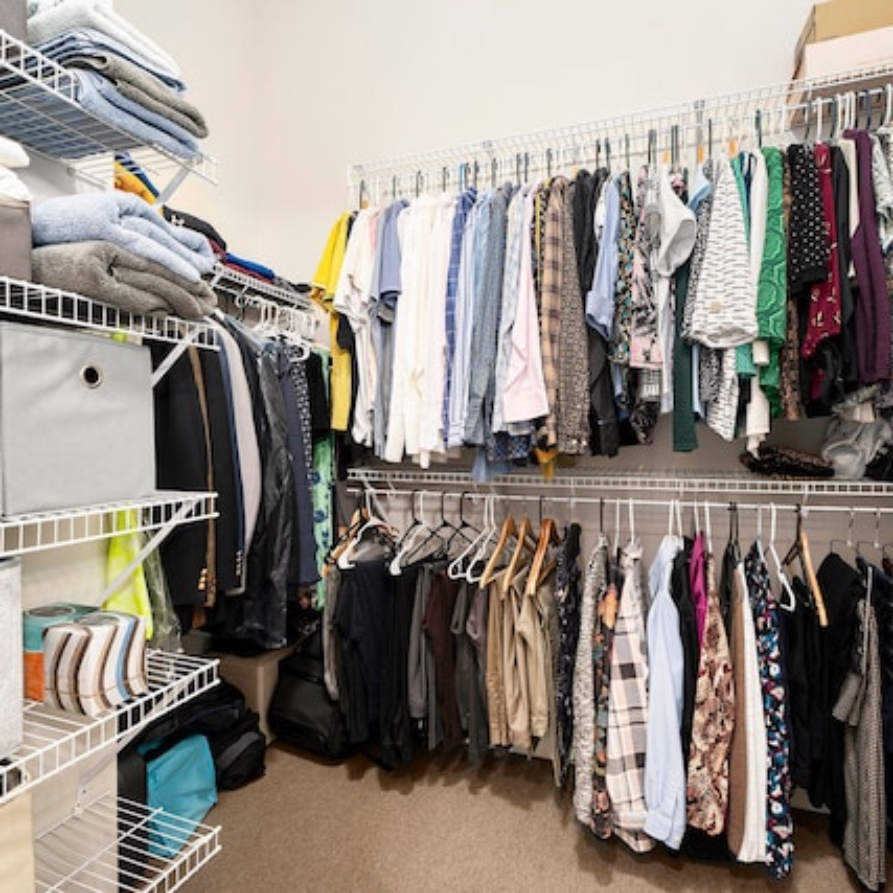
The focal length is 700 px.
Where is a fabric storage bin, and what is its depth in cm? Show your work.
Location: (74, 419)
Endpoints: (53, 329), (90, 505)
Size in the image = √((90 - 53)² + (505 - 329)²) = 180 px
Actual size ≈ 30.3 cm
Depth = focal length × actual size / size in the image = 700 × 30.3 / 180 = 117.8 cm
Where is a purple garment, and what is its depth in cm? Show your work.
Location: (871, 275)
Endpoints: (862, 130), (877, 381)
Size in the image = √((877 - 862)² + (381 - 130)²) = 251 px
Actual size ≈ 61.1 cm
Depth = focal length × actual size / size in the image = 700 × 61.1 / 251 = 170.4 cm
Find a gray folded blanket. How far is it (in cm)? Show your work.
Location: (122, 279)
Endpoints: (34, 256), (216, 304)
Size in the image = √((216 - 34)² + (304 - 256)²) = 188 px
Actual size ≈ 31.9 cm
Depth = focal length × actual size / size in the image = 700 × 31.9 / 188 = 118.8 cm
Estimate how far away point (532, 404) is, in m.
1.912
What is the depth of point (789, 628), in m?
1.848
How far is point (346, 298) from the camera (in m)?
2.241
